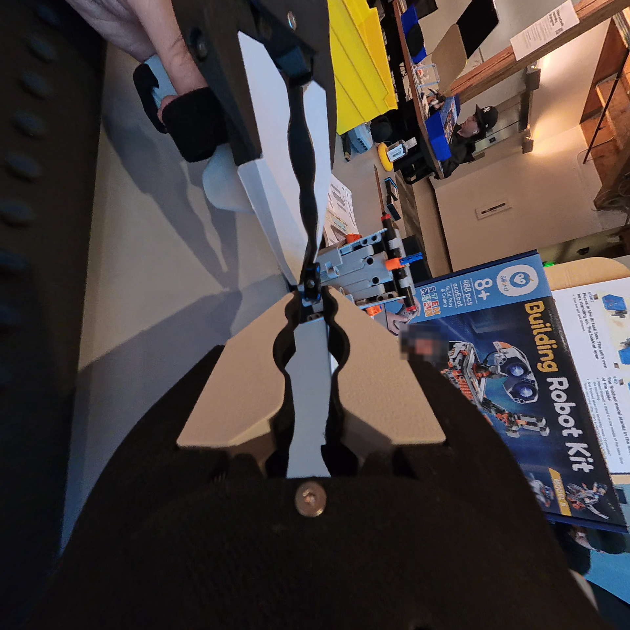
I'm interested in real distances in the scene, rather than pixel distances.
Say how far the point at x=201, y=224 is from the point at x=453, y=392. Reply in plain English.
It comes to 7.8 inches.
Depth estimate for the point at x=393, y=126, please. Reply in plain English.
84.8 inches or so.
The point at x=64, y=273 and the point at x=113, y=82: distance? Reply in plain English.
5.6 inches
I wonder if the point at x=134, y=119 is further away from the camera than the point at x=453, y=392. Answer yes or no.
Yes
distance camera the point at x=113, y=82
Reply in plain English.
Looks like 6.6 inches.
